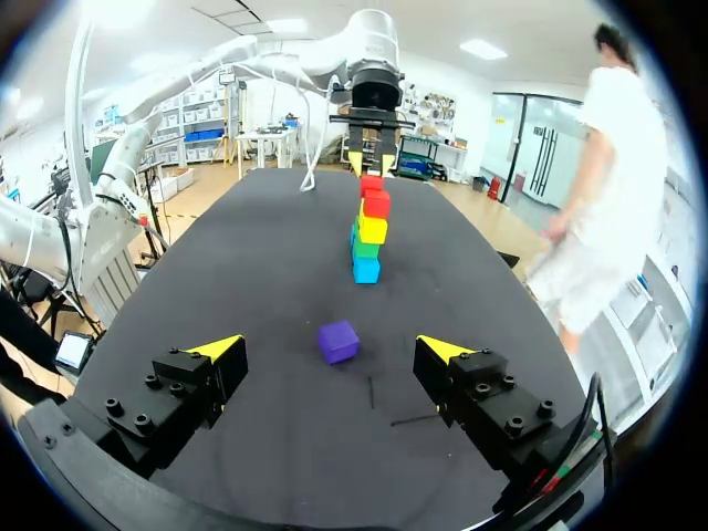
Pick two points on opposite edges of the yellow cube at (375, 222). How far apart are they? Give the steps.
True span: about 3.6 cm
Endpoints: (358, 222), (386, 222)
Apparent span = 386 - 358 = 28 px
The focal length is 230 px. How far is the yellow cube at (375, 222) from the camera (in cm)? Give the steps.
Distance = focal length * true span / apparent span = 230 * 3.6 / 28 = 29.6 cm
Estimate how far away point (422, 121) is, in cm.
389.9
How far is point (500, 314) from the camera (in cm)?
28.8
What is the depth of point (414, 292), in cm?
32.1
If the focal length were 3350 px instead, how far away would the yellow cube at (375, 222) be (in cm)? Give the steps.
Distance = focal length * true span / apparent span = 3350 * 3.6 / 28 = 430.7 cm
